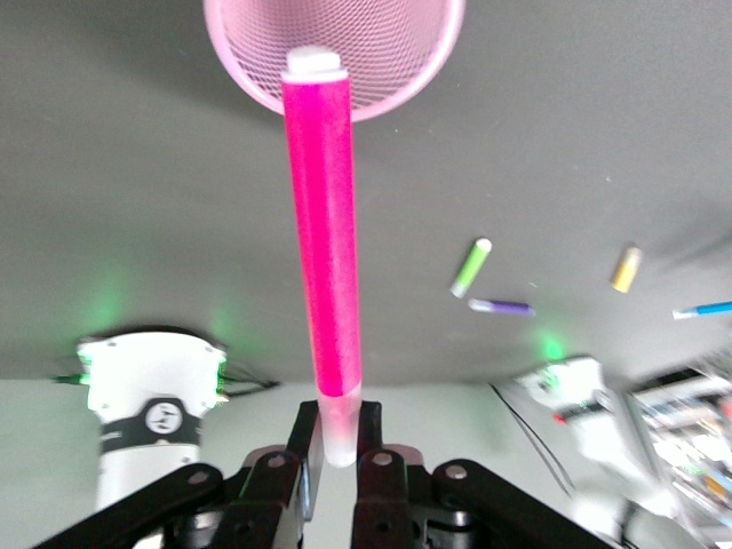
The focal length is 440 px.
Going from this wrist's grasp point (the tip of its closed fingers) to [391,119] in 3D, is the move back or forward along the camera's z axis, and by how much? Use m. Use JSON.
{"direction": "forward", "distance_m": 0.164}

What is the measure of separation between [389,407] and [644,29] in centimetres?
92.9

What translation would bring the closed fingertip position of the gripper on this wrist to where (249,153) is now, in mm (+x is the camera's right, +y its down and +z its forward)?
(-81, -158, 173)

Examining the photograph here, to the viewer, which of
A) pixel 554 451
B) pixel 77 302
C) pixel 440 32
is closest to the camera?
pixel 440 32

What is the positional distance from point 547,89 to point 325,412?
0.963ft

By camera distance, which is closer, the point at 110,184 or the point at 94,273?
the point at 110,184

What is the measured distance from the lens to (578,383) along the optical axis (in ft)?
3.73

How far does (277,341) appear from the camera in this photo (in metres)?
0.71

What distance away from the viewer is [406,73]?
0.19 m

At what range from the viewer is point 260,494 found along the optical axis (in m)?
0.10

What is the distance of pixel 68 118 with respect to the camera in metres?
0.28

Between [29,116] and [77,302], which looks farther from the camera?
[77,302]

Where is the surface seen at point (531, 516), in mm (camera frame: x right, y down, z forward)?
(35, 51, 94)

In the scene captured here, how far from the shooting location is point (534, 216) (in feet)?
1.59

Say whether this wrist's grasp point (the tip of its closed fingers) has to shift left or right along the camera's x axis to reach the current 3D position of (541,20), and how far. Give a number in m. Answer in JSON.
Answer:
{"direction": "right", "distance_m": 0.118}

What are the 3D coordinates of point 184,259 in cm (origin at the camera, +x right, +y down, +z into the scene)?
(-18.9, -2.1, 45.2)

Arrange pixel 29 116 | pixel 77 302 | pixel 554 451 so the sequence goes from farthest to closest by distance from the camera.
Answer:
pixel 554 451 → pixel 77 302 → pixel 29 116

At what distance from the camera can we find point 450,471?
111mm

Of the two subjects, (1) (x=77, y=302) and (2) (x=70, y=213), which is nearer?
(2) (x=70, y=213)

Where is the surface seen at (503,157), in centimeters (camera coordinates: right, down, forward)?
(11.7, -10.7, 38.6)

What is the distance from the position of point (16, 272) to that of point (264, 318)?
28.2 cm

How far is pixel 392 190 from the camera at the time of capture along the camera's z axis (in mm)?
406

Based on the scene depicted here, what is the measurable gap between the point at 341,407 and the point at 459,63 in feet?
0.81

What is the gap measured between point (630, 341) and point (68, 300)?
3.875 ft

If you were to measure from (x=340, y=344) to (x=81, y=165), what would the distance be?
0.962ft

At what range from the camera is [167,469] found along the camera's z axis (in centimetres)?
52.4

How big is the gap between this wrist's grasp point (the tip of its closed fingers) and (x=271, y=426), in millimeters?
802
